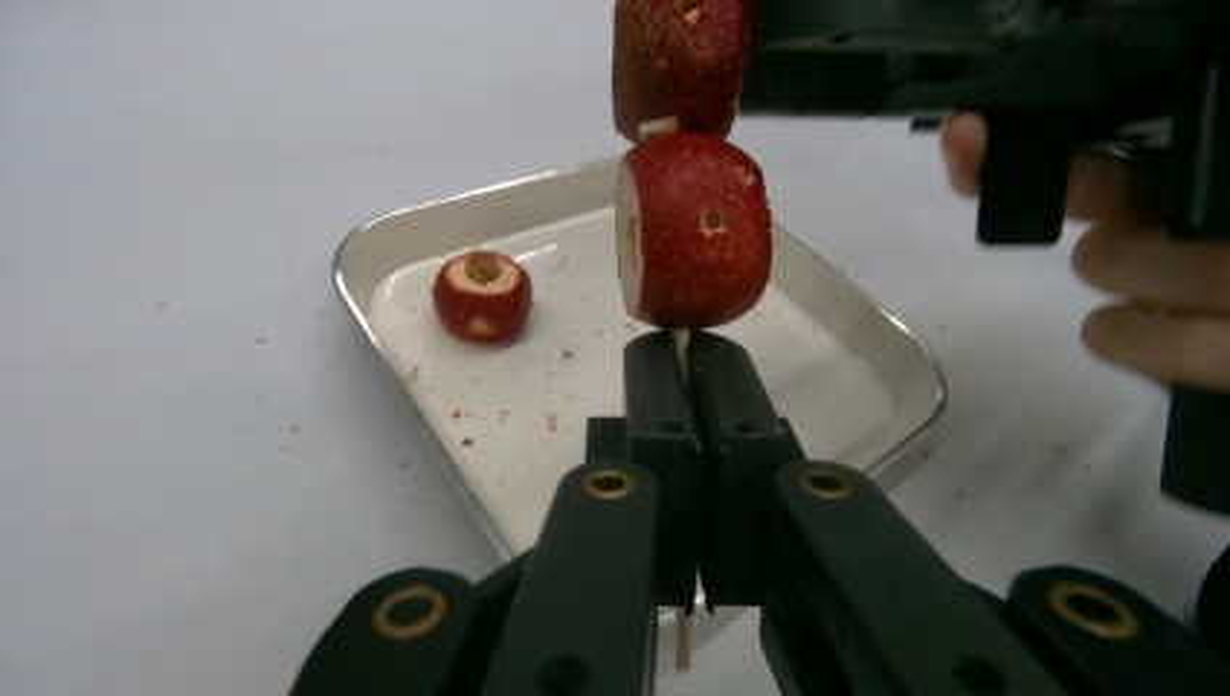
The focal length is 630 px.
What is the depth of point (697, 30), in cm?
9.0
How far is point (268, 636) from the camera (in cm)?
13.1
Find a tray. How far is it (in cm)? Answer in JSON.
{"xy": [506, 398], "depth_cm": 18.0}
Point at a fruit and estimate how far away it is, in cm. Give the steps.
Position in the image: (694, 218)
Opposite edges: (693, 134), (693, 326)
Apparent size = 326 - 134 = 192 px
Physical size: about 2.7 cm
Depth = focal length * physical size / apparent size = 630 * 2.7 / 192 = 8.9 cm
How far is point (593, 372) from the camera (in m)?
0.19
